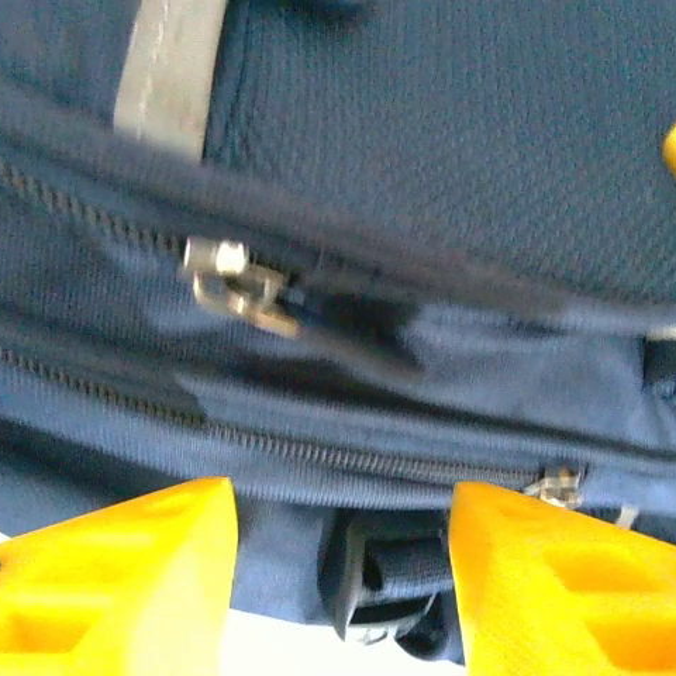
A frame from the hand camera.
If you rotated this photo by 180 degrees, would the black buckle at column 372, row 609 be the lower of the two, compared with the dark zip at column 344, row 458?
1) yes
2) no
2
For someone facing the lens head-on, which arm, left or right, would have to reach across their body to touch the backpack at column 472, row 226?
1) right
2) left
1
Sweeping a ruler's edge top-to-bottom across the picture, which object does it meet first, the black buckle at column 372, row 609 or the dark zip at column 344, row 458?
1) the black buckle
2) the dark zip
2
